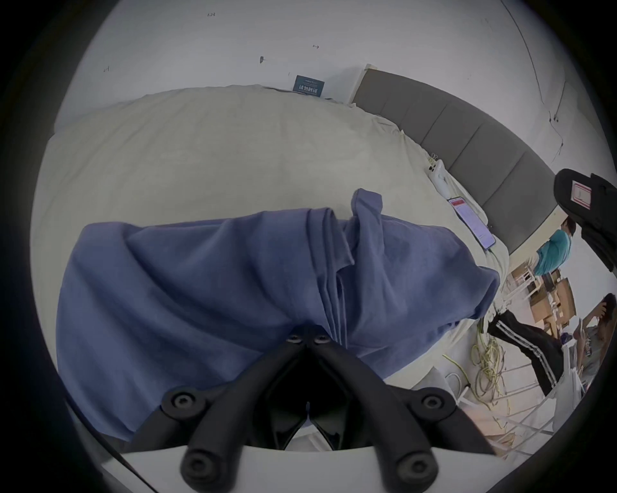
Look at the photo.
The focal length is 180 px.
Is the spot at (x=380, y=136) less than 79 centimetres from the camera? yes
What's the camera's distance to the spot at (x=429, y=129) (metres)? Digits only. 0.470
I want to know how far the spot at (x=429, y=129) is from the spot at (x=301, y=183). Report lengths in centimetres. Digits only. 61.2
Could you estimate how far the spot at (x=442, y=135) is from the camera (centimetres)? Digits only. 42.8
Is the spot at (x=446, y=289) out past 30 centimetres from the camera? no
